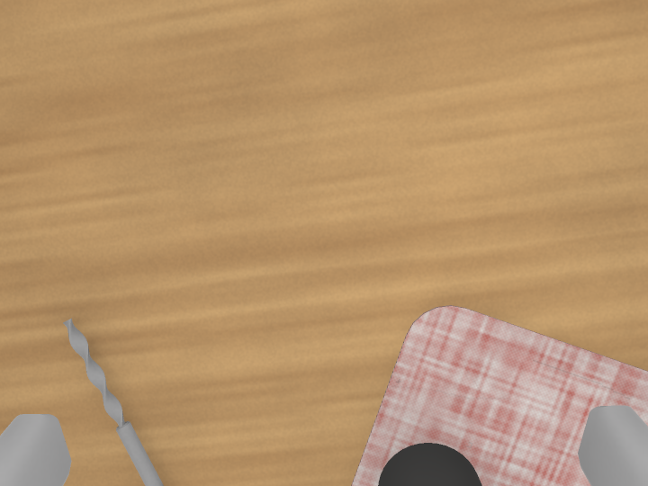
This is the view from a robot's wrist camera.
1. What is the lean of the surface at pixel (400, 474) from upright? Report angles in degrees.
0°
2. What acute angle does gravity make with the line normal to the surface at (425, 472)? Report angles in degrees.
90°
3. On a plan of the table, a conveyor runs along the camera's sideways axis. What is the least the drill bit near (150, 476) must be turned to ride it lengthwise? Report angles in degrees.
63°
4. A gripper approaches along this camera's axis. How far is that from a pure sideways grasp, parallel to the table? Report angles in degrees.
84°
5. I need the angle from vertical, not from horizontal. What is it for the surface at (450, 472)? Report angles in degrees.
0°
